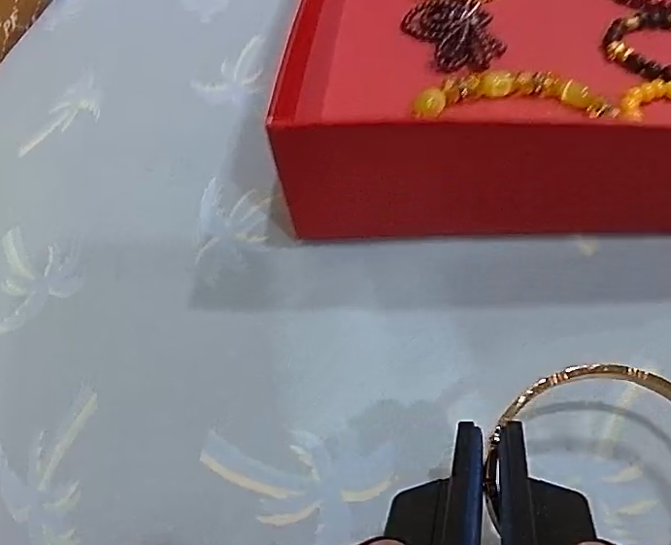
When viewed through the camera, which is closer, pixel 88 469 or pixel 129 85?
pixel 88 469

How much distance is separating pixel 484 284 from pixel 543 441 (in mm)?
51

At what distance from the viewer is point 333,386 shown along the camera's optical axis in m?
0.163

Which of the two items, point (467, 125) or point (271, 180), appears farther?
point (271, 180)

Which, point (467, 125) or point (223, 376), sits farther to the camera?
point (223, 376)

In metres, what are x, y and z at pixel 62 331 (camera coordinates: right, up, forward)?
(-0.093, -0.019, 0.185)

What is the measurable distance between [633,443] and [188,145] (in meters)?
0.188

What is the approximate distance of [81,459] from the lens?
0.159 metres

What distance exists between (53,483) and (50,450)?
0.010 m

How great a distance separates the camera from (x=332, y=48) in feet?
0.812

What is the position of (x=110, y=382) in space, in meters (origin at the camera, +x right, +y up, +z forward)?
(-0.070, -0.032, 0.172)

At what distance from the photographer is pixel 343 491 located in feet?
0.478

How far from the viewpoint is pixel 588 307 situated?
0.541ft

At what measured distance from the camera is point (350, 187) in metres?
0.168

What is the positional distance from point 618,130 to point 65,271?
0.602 ft

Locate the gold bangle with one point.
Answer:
[643, 459]

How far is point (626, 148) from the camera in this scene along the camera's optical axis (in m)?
0.143

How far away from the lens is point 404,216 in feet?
0.580
